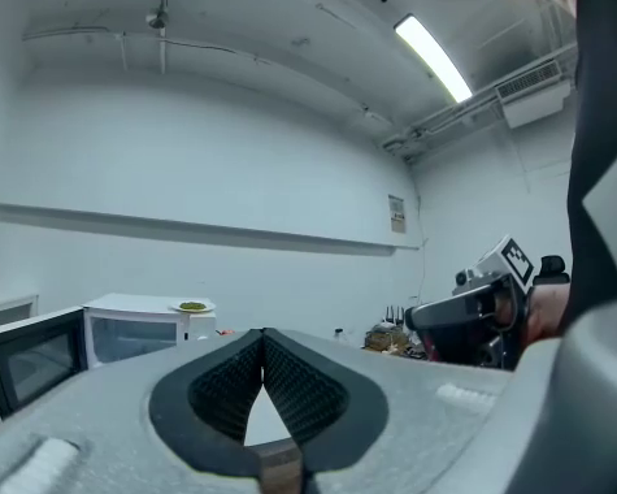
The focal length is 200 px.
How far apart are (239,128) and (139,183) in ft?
3.59

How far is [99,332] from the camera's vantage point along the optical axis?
1.416 ft

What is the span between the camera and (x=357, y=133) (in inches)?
104.33

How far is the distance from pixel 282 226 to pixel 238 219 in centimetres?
43.4

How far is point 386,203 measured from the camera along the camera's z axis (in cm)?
281.7

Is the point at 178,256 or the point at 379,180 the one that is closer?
the point at 178,256

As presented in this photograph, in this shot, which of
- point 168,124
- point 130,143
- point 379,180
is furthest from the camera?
point 379,180

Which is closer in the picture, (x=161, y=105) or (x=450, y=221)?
(x=161, y=105)

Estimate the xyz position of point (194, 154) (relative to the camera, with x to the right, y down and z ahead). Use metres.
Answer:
(-0.977, -0.823, 1.414)

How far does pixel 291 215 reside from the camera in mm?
1917

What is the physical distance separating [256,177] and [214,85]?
117.0 cm

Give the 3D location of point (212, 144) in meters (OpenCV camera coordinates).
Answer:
(-0.850, -0.942, 1.507)

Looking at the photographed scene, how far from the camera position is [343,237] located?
7.470 feet

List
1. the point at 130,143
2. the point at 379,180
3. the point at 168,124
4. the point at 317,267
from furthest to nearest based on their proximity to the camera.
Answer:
1. the point at 379,180
2. the point at 317,267
3. the point at 168,124
4. the point at 130,143

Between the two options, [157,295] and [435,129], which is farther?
[435,129]

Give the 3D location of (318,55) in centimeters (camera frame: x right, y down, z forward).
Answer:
(21.6, -202.3, 158.6)

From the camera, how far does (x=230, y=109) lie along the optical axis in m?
1.62

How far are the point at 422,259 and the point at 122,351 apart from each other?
3.84 meters

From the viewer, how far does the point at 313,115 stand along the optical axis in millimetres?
2215

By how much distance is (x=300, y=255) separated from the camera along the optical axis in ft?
6.80

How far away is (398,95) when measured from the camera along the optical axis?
7.097 feet

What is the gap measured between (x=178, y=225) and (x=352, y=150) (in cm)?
234.8

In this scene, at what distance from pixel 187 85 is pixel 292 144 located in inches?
51.33
